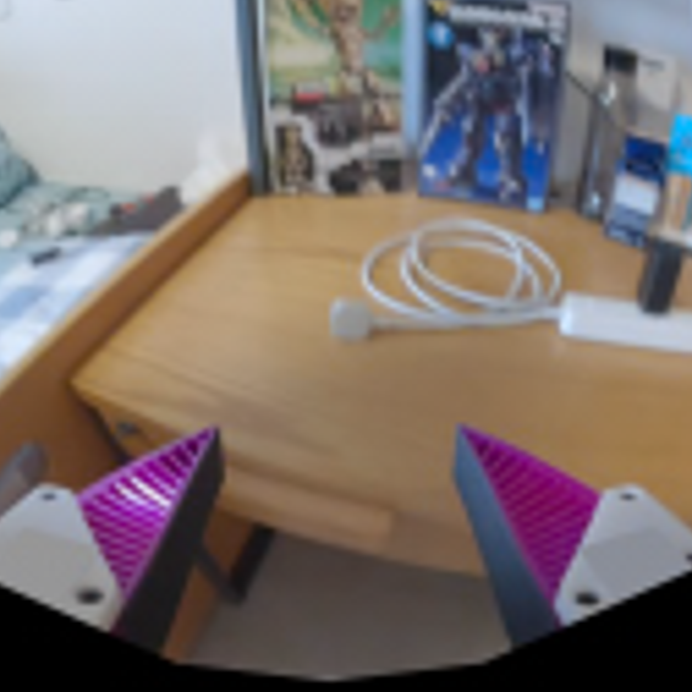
**Which is nearer to the camera, would you say: the white power strip or the spot at (387, 233)? It may not be in the frame, in which case answer "n/a".**
The white power strip.

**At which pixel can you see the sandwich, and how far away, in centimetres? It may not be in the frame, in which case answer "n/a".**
n/a

